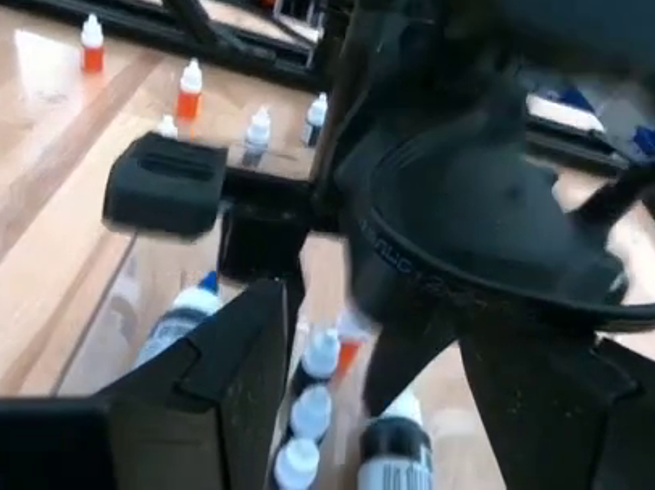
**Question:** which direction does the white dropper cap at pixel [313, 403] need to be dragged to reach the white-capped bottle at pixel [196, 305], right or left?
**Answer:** left

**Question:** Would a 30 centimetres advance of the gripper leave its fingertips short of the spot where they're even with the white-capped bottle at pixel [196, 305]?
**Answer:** no

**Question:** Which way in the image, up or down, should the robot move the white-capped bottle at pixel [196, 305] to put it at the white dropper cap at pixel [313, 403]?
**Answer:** down

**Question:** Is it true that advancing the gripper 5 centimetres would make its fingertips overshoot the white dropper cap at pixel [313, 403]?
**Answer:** no

